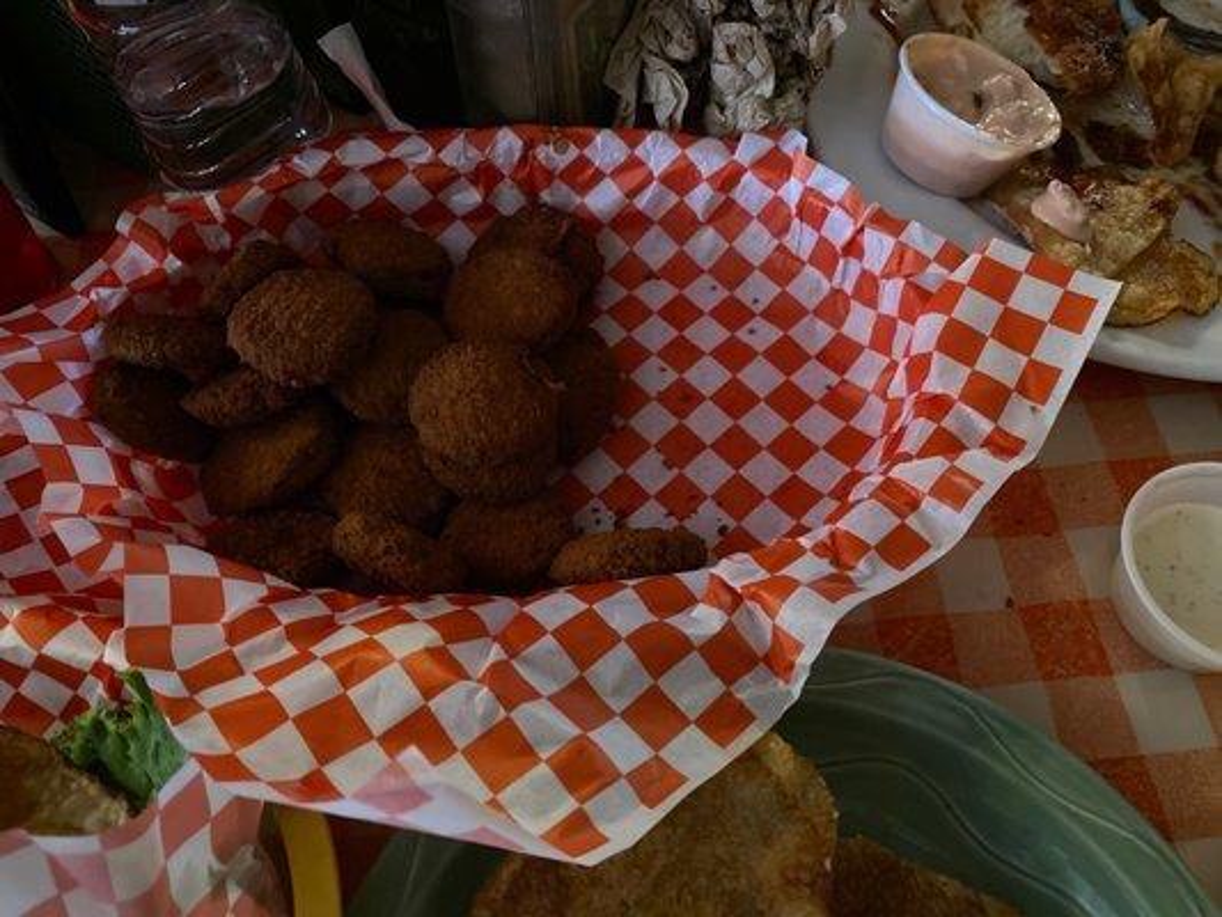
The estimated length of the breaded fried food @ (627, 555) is 4.9 cm.
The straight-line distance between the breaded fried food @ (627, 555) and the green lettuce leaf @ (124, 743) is 15.8 cm.
